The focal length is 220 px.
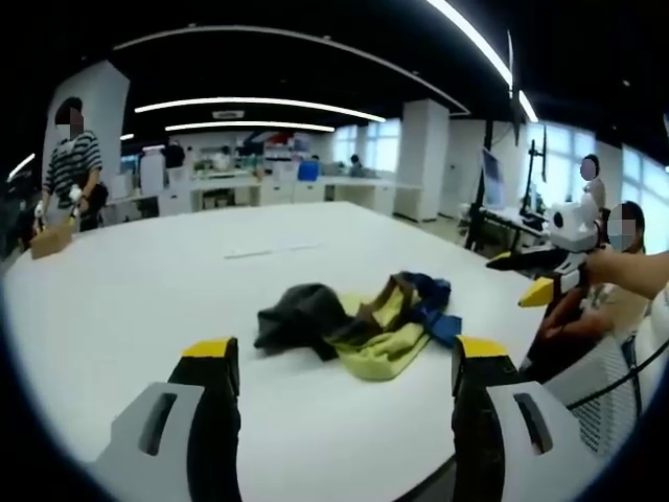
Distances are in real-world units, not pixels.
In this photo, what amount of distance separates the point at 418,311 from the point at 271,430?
272mm

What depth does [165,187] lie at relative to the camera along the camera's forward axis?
1.704 meters

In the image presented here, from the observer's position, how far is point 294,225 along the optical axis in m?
0.818

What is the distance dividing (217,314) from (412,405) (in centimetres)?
32.0

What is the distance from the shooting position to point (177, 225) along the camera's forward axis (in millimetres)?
726

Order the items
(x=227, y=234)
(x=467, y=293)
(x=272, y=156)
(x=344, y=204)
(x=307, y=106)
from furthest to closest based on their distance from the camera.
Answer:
(x=272, y=156), (x=307, y=106), (x=344, y=204), (x=227, y=234), (x=467, y=293)

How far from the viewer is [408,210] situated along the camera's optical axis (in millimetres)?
4242

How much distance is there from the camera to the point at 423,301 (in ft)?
1.161

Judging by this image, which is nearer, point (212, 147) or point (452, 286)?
point (452, 286)

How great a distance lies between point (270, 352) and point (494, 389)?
10.80 inches

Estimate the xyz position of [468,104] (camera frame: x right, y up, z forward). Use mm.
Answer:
(2677, 3061, 3468)

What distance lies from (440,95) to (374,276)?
4.532 meters

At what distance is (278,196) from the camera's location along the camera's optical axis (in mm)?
2368

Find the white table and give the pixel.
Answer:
[125,281]

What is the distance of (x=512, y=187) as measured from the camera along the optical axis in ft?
10.585

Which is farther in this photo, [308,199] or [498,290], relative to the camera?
[308,199]

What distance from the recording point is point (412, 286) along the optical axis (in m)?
0.357

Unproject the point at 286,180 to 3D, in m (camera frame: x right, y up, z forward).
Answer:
(-0.674, 0.786, 2.487)
